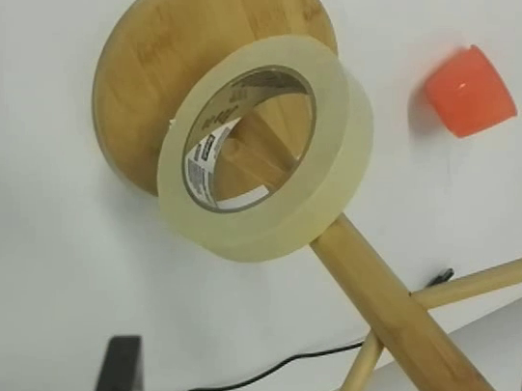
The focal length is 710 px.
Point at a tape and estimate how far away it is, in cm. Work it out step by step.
Location: (283, 65)
Edge pixels: (210, 250), (324, 47)
Apparent size = sqrt((324 - 210)**2 + (250 - 47)**2) = 233 px
Real size ~ 11.2 cm
Distance from the camera = focal length * real size / apparent size = 710 * 11.2 / 233 = 34.1 cm
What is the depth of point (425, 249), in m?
0.630
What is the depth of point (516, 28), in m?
0.504
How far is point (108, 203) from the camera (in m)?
0.488
